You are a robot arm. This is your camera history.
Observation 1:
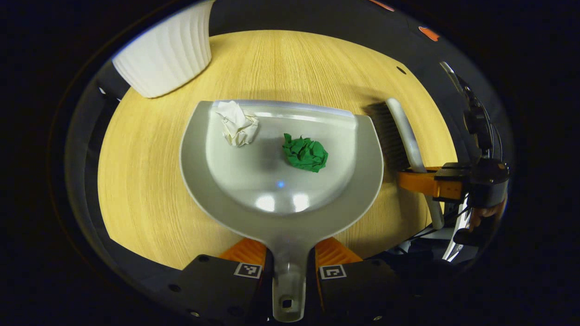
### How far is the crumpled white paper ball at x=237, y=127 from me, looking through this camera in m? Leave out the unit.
0.143

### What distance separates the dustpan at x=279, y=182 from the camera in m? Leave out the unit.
0.151

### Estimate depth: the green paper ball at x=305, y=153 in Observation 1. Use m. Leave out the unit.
0.149

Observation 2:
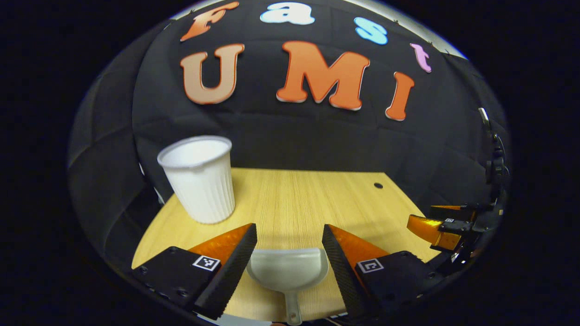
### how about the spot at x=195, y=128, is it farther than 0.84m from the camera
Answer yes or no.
no

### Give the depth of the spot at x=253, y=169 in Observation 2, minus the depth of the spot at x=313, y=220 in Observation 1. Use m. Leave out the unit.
0.386

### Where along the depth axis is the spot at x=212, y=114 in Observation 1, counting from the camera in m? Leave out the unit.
0.148

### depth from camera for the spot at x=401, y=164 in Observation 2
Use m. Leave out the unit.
0.569

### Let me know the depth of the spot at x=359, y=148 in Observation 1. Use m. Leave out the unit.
0.163

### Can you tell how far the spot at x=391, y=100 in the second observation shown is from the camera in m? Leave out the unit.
0.412

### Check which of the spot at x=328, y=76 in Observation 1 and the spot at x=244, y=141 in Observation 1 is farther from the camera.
spot at x=328, y=76 in Observation 1

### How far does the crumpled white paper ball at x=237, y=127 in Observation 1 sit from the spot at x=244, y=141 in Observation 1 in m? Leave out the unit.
0.019

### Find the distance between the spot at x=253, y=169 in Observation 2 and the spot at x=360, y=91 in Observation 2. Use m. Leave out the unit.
0.479

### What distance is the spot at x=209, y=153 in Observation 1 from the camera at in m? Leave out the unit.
0.142

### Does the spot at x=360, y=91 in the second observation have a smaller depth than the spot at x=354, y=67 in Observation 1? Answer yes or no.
no

